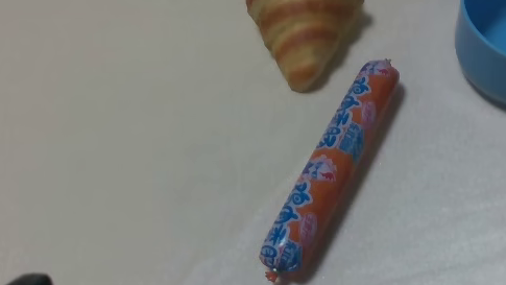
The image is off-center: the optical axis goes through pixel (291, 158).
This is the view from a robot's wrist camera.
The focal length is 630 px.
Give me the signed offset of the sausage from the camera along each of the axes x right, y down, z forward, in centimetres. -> (0.3, 4.3, 36.1)
